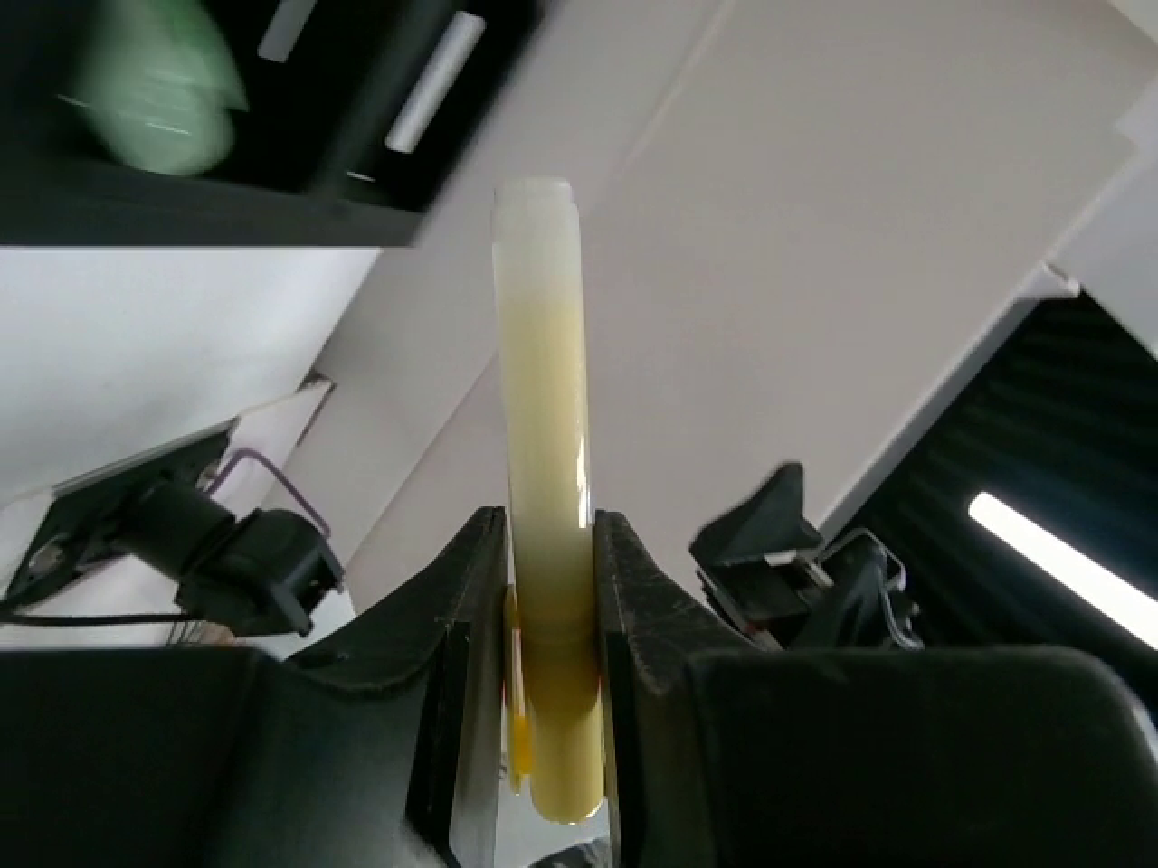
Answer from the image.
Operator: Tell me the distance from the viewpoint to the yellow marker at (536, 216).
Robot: Looks like 113 mm.
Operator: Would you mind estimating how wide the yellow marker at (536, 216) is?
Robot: About 14 mm.
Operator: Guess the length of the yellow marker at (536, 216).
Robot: I'd say 116 mm.
